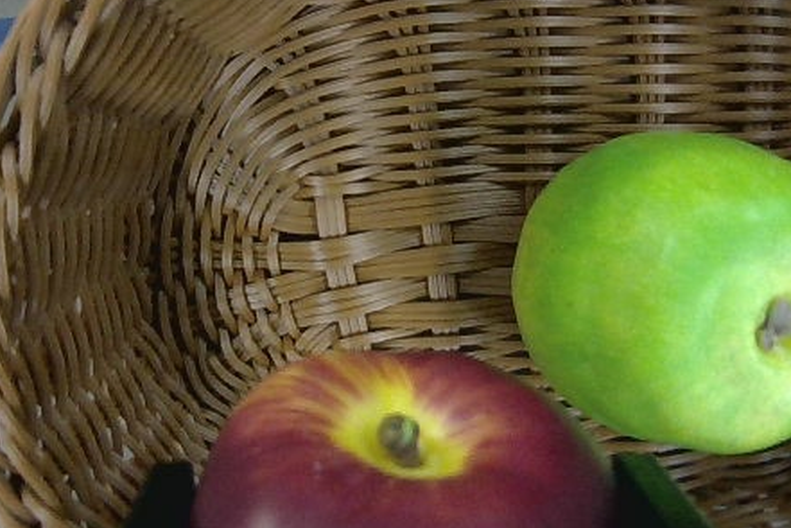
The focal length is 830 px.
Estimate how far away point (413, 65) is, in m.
0.237
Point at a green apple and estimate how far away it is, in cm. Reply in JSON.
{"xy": [693, 290], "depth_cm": 18.1}
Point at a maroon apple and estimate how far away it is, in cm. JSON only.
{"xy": [397, 510], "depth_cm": 12.2}
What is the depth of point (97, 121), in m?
0.198
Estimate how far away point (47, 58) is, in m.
0.175
